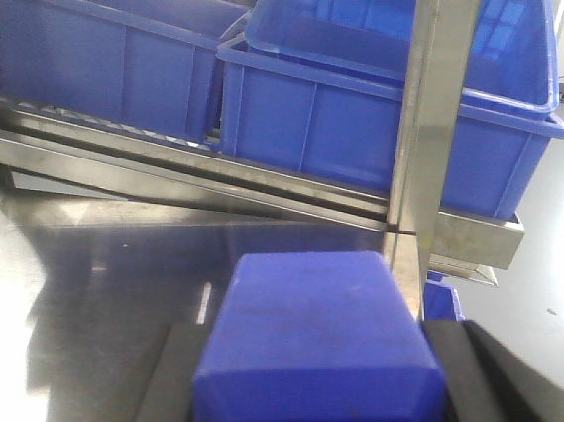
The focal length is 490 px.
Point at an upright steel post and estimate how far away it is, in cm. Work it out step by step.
Location: (432, 119)
Endpoints: (399, 130), (452, 141)
Size in the image = √((452 − 399)² + (141 − 130)²) = 54 px
Real size ≈ 6.6 cm
Distance from the camera = focal length × real size / size in the image = 490 × 6.6 / 54 = 59.9 cm
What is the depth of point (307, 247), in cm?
63.4
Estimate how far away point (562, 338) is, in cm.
185.6
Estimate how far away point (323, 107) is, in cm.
70.1
